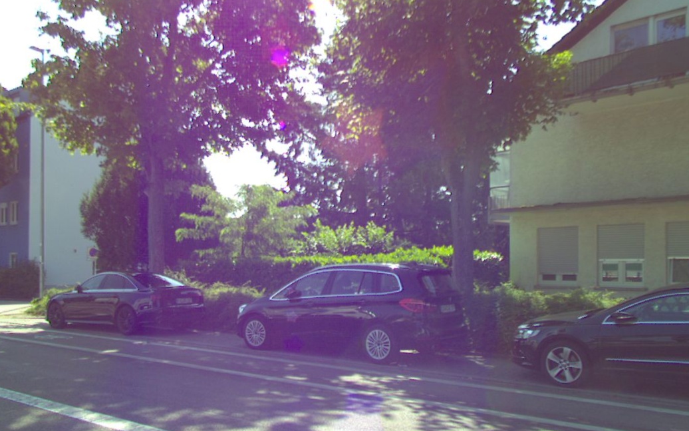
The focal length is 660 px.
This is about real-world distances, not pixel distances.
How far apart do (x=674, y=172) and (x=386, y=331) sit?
11.2 metres

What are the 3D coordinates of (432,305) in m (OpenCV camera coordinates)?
(1.37, 1.39, 10.65)

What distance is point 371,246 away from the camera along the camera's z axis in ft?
85.5

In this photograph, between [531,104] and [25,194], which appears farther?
[25,194]

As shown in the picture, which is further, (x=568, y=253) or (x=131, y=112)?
(x=568, y=253)

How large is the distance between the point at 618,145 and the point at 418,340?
37.8ft

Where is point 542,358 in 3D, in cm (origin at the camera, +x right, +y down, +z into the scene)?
(270, 191, 934)

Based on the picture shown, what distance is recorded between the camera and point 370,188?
34.2 metres

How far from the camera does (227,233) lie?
21.7 meters

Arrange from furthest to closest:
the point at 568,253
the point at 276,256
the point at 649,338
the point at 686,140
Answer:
the point at 276,256 > the point at 568,253 > the point at 686,140 > the point at 649,338

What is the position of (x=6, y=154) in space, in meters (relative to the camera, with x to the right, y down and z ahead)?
(-16.17, -2.87, 30.52)

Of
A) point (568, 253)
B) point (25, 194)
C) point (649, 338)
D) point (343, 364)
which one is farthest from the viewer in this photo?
point (25, 194)

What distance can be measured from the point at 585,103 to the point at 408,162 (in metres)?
16.3

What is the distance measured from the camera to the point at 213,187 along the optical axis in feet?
87.1

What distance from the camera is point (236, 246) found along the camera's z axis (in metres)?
23.4

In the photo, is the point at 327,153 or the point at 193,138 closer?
the point at 193,138

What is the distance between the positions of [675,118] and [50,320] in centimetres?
1692

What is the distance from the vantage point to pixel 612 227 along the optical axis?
1920cm

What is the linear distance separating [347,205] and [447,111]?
960 inches

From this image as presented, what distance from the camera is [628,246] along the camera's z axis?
18903 mm

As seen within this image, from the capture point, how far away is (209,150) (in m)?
21.1

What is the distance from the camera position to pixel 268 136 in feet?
66.8

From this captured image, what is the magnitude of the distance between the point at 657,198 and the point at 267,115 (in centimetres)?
1050
